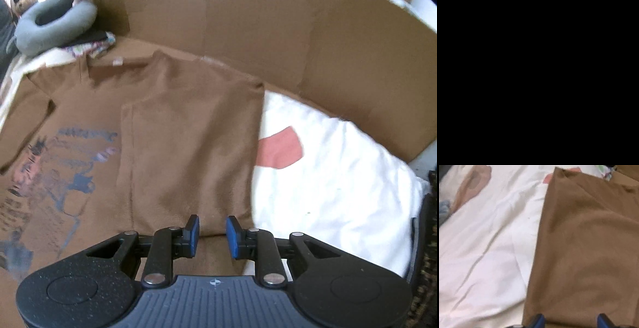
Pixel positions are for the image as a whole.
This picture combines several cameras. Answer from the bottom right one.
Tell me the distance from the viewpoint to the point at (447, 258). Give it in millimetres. 215 mm
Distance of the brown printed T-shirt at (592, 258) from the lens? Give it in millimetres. 219 mm
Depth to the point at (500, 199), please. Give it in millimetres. 271 mm
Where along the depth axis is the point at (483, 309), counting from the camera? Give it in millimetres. 178 mm
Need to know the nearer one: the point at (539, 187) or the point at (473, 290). the point at (473, 290)
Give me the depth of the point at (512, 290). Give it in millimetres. 197 mm
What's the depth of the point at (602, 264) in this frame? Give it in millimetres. 215 mm
